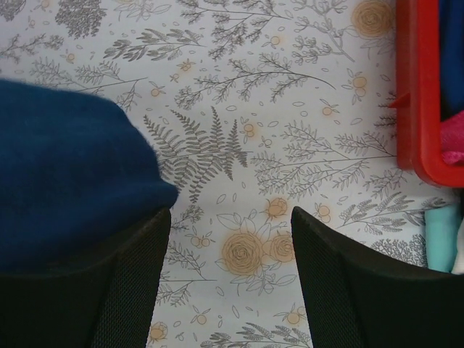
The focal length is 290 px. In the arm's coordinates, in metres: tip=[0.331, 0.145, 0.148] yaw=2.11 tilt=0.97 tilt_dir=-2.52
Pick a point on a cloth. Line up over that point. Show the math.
Cloth: at (450, 132)
Spot straight below the gripper: (248, 209)
Error right in the picture ≈ 0.165 m
Error up in the picture ≈ 0.061 m
Picture right, in the arm's axes = (cos(yaw), sin(yaw)) = (cos(2.11), sin(2.11)) = (-0.513, 0.858)
Picture up, in the arm's axes = (-sin(yaw), cos(yaw)) = (-0.858, -0.513)
Move = error right · picture right + error up · picture up = 0.165 · (-0.513, 0.858) + 0.061 · (-0.858, -0.513) = (-0.137, 0.110) m
New position = tip + move = (0.331, 0.145) + (-0.137, 0.110) = (0.194, 0.255) m
Distance to move = √((-0.137)² + 0.110²) = 0.176 m
Lined up already (within 0.02 m)? 0.176 ≥ 0.02, so no
